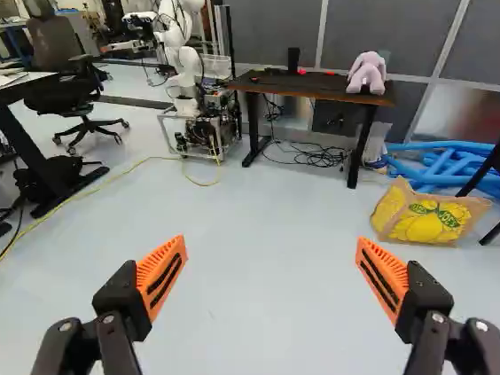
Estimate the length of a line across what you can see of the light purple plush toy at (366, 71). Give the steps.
Actual size ~ 23.8 cm
Edge pixels: (365, 92), (368, 51)
Size in pixels = sqrt((368 - 365)**2 + (92 - 51)**2) = 41 px
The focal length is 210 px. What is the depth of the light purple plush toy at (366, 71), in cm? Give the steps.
Depth = focal length * actual size / size in pixels = 210 * 23.8 / 41 = 121.9 cm
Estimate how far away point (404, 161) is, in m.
1.857
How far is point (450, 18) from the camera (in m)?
1.262
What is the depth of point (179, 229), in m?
1.304
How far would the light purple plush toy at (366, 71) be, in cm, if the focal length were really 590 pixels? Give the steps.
Depth = focal length * actual size / size in pixels = 590 * 23.8 / 41 = 342.5 cm
